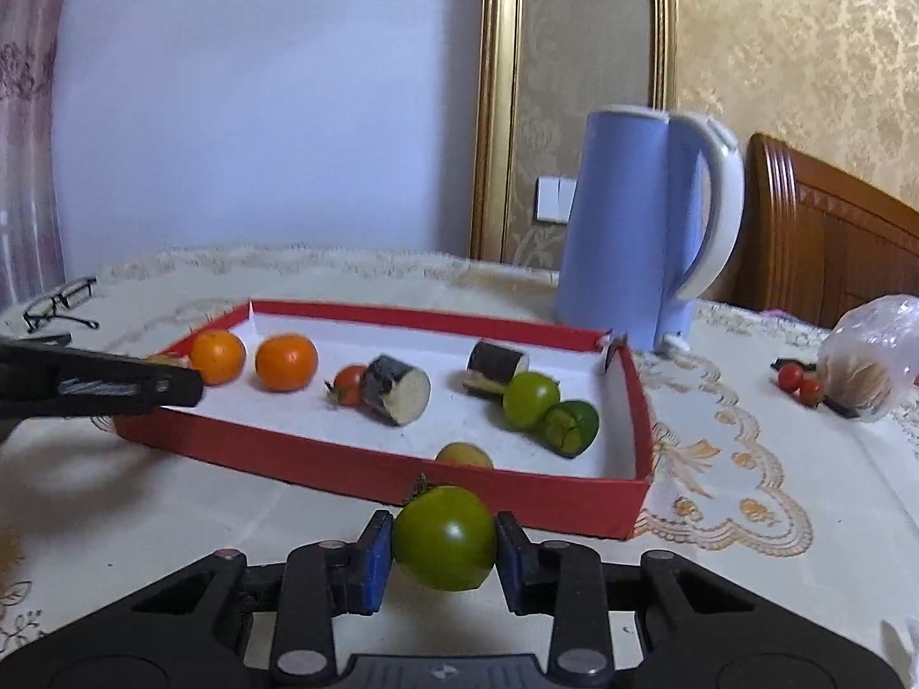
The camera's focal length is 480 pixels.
**Question:** Say the depth of the red-rimmed white tray. Measure in centimeters.
**Answer:** 21.5 centimeters

**Question:** Please check if the green round fruit seen at (531, 393)'s width goes beyond 8.7 centimeters. (Y/N)
**Answer:** N

**Question:** Camera distance of the blue kettle (centimeters)?
**Answer:** 40.0 centimeters

